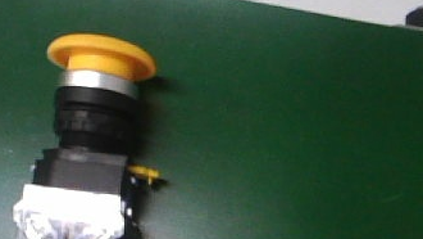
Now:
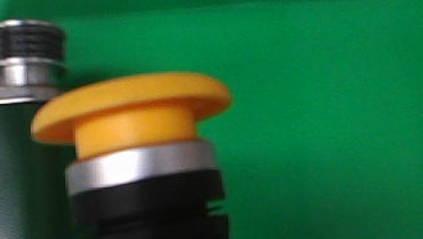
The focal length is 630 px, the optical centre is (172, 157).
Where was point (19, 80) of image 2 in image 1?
out of view
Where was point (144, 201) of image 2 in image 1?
moved
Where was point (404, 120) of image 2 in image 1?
out of view
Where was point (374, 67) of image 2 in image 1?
out of view
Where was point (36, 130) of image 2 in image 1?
moved
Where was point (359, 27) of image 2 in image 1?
out of view
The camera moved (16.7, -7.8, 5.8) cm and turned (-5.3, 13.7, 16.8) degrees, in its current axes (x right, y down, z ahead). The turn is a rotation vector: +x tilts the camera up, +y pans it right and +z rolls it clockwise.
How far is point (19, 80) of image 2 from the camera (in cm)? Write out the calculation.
Match in image 1: out of view, so can't triangulate
Estimated depth ≈ 20.0 cm
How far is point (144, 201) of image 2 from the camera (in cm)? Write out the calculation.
Match in image 1: it moved, so can't triangulate
Estimated depth ≈ 10.4 cm
